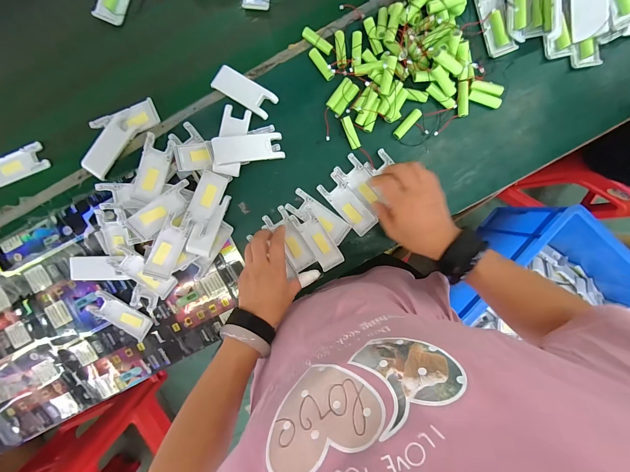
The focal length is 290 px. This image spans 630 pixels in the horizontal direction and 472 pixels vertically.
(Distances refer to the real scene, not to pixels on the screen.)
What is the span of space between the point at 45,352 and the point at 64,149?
455 mm

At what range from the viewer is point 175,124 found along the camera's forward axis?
455mm

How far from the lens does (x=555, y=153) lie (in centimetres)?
45.2

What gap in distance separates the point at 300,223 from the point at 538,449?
370 mm

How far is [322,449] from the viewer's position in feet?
0.566

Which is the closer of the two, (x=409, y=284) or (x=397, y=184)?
(x=397, y=184)

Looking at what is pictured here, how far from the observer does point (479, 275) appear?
1.094ft

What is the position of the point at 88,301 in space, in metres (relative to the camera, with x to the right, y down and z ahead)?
(-0.386, 0.112, 0.493)

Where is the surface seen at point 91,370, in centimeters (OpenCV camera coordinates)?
(-39.5, 23.8, 51.1)

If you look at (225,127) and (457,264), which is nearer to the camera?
(457,264)

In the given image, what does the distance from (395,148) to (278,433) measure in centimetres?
40.5

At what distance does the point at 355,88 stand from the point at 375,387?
40.9 centimetres

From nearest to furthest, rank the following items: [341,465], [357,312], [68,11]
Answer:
[341,465]
[357,312]
[68,11]

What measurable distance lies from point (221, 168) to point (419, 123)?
313 millimetres

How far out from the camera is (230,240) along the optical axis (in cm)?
47.7

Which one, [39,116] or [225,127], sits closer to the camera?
[225,127]

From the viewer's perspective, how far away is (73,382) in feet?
1.692

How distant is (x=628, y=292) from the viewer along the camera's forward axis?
0.643m

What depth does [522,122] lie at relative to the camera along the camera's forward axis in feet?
1.484

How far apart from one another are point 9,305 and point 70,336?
11.2 centimetres

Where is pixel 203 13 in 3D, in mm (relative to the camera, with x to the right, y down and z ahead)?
(-172, -347, 450)

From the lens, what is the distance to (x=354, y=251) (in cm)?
46.6

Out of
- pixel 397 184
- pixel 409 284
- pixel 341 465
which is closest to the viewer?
pixel 341 465
